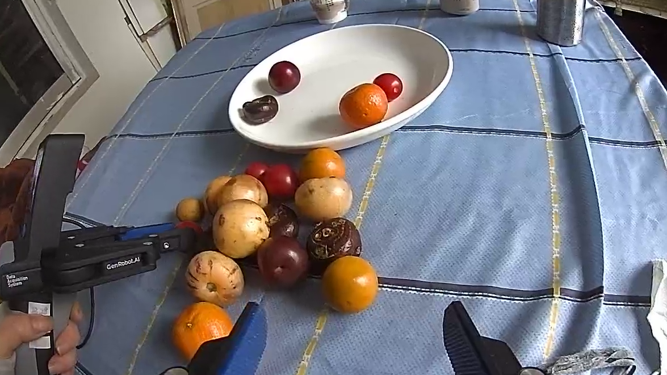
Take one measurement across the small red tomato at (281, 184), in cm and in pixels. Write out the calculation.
Actual span ≈ 3.2 cm
Endpoints: (272, 165), (288, 198)
Span in the image = √((288 − 272)² + (198 − 165)²) = 37 px
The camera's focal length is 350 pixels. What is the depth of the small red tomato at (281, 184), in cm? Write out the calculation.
Depth = focal length × actual span / span in the image = 350 × 3.2 / 37 = 30.3 cm
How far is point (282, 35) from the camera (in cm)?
56.6
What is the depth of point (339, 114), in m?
0.36
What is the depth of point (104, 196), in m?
0.40
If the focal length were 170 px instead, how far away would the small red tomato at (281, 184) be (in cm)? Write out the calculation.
Depth = focal length × actual span / span in the image = 170 × 3.2 / 37 = 14.7 cm
